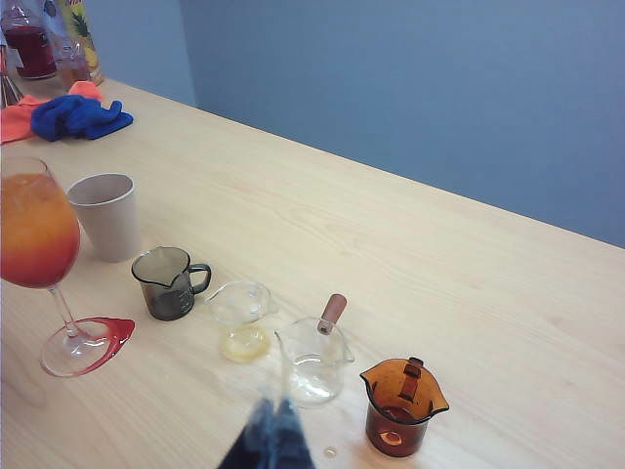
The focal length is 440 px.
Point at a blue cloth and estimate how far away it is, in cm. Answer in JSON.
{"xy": [79, 116], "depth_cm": 82.2}
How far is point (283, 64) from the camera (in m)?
1.995
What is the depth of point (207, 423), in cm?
39.8
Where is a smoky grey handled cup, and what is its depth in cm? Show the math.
Pixel: (168, 283)
Edges: (159, 246), (189, 311)
Size in pixels = sqrt((189 - 159)^2 + (311 - 246)^2) = 72 px
Real size ≈ 8.0 cm
Depth = focal length * real size / size in pixels = 440 * 8.0 / 72 = 48.9 cm
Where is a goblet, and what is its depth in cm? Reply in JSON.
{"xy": [39, 235], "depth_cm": 34.8}
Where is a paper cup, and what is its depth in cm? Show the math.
Pixel: (105, 216)
Edges: (98, 174), (113, 261)
Size in pixels = sqrt((113 - 98)^2 + (261 - 174)^2) = 88 px
Real size ≈ 11.1 cm
Depth = focal length * real size / size in pixels = 440 * 11.1 / 88 = 55.5 cm
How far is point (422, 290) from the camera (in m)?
0.536
